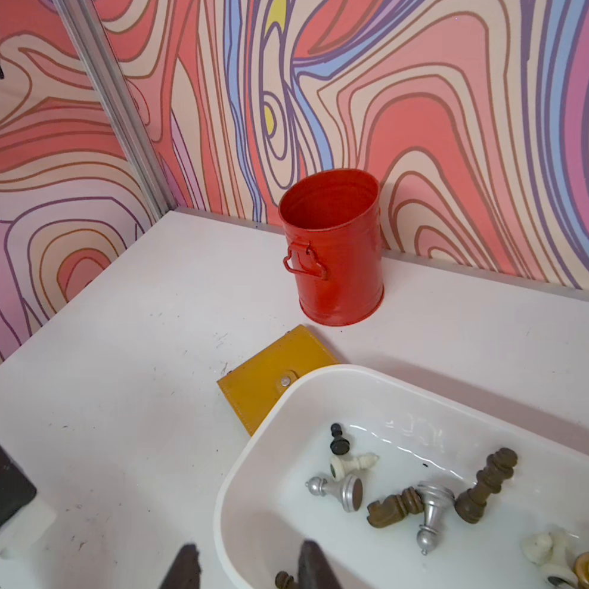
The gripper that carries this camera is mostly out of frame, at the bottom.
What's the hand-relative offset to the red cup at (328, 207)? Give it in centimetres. Right 8.0 centimetres, up 1.0 centimetres, forward 38.2 centimetres.
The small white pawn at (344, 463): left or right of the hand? Right.
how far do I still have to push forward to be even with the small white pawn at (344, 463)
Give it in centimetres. 18.2 centimetres.
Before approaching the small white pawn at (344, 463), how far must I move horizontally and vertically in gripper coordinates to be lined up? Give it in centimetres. Right 7.3 centimetres, down 14.2 centimetres.
